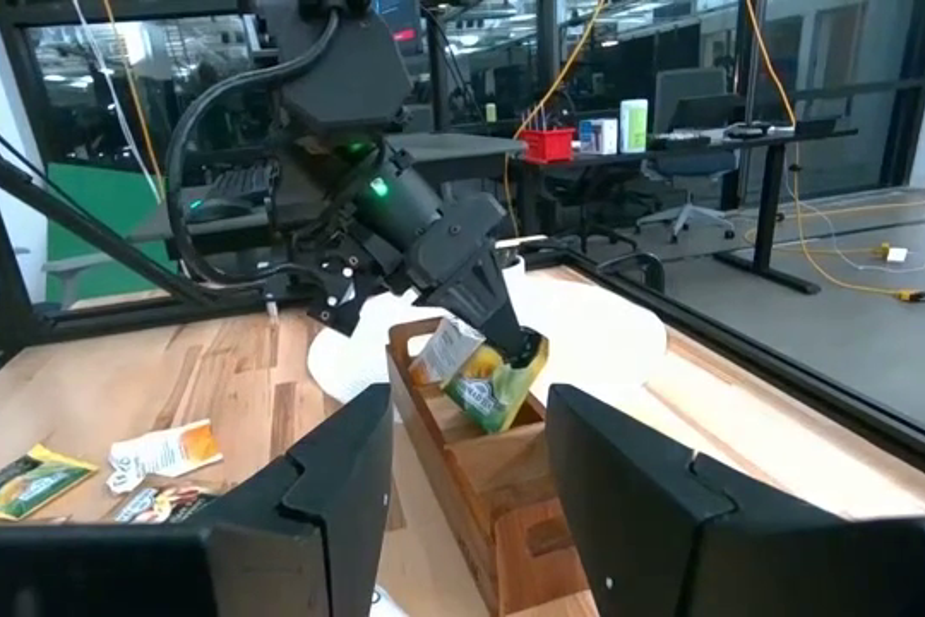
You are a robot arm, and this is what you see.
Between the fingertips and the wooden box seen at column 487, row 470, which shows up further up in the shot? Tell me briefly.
In the shot, the fingertips appear further up.

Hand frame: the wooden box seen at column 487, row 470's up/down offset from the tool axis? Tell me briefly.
15.8 centimeters down in the wrist view.

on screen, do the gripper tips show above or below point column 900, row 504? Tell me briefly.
In the picture, the gripper tips are above point column 900, row 504.

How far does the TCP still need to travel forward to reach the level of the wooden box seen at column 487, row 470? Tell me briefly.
Still 19.1 centimeters.

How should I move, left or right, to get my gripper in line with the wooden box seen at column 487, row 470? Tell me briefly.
The wooden box seen at column 487, row 470? right.

